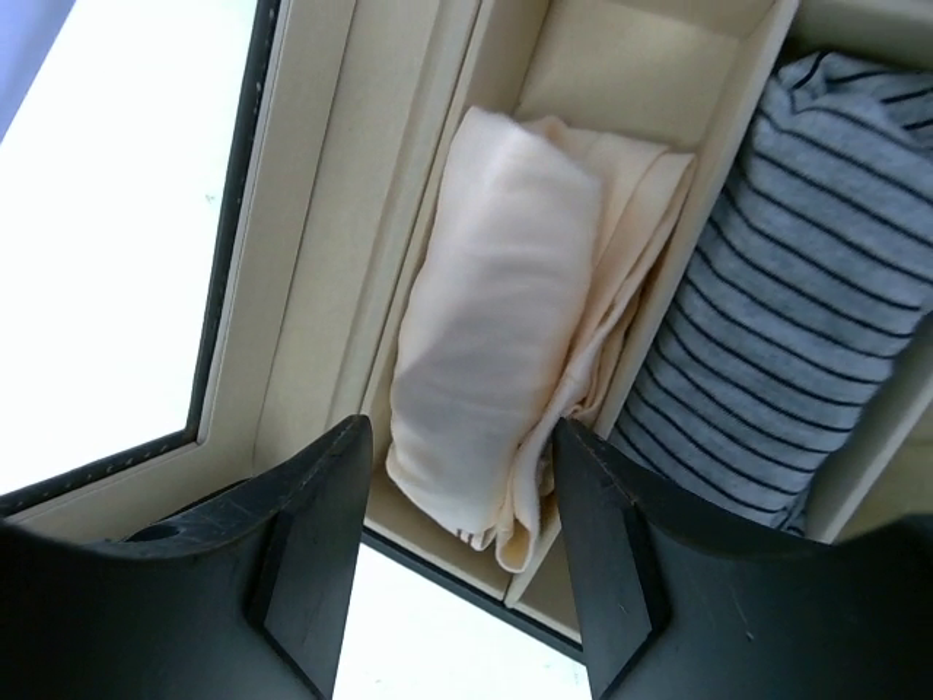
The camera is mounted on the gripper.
left or right from the fingertips to the box at x=298, y=292: left
fingertip-to-underwear at x=496, y=321 distance (centimetres): 3
the grey striped cloth roll at x=802, y=336 offset left or right of the gripper (centimetres; count right as positive): +7
TCP advance needed to reach the box at x=298, y=292 (centimetres): 3
